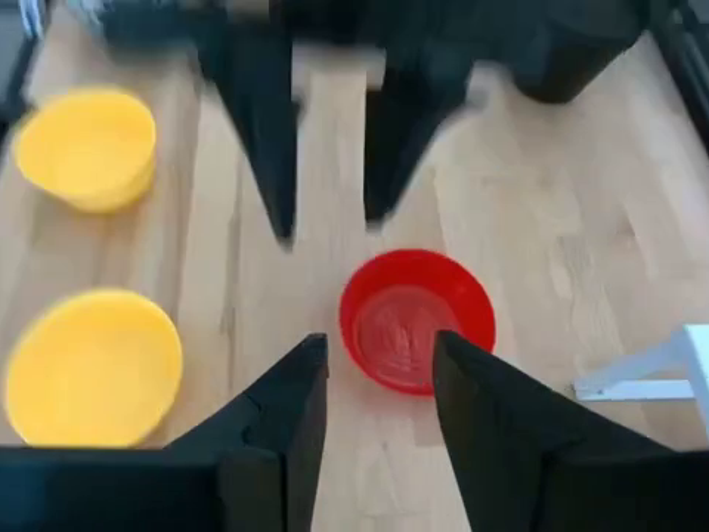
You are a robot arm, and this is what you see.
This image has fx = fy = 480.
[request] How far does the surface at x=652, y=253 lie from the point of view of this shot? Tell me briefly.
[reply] The surface at x=652, y=253 sits 46.1cm from the camera.
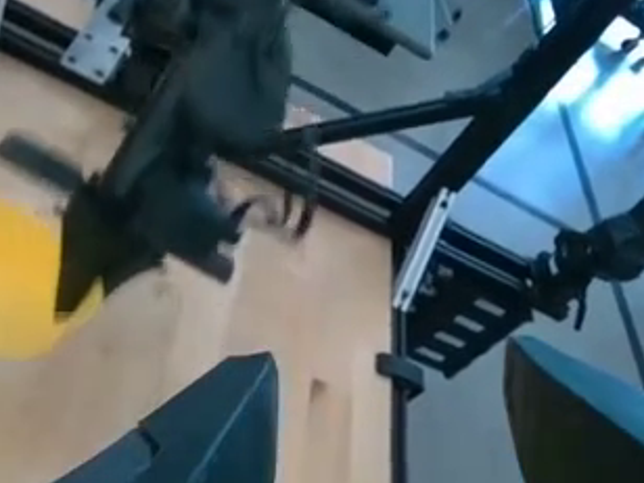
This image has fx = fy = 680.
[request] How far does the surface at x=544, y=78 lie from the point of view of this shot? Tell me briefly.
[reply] The surface at x=544, y=78 sits 69.4cm from the camera.
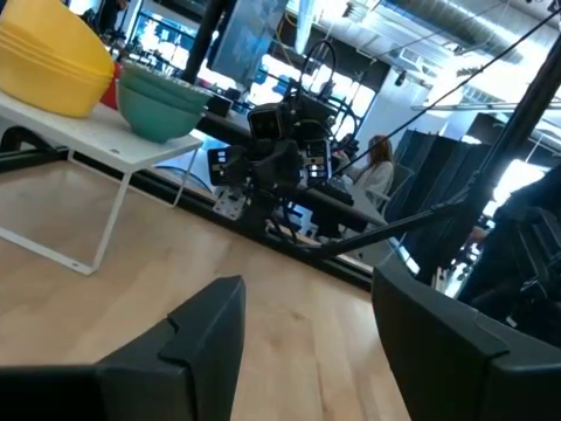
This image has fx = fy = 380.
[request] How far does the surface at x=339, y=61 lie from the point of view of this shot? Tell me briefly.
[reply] The surface at x=339, y=61 sits 467.4cm from the camera.
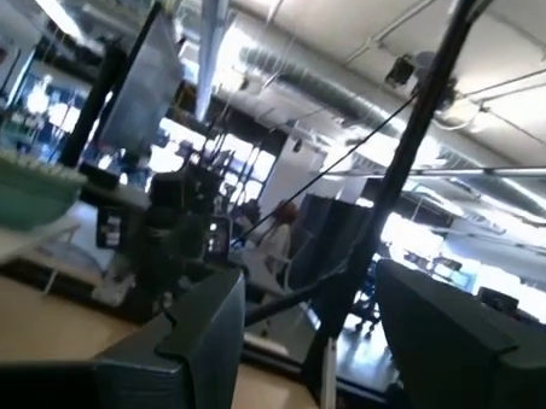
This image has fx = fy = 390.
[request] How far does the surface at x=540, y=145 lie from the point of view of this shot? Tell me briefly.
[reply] The surface at x=540, y=145 sits 421.0cm from the camera.
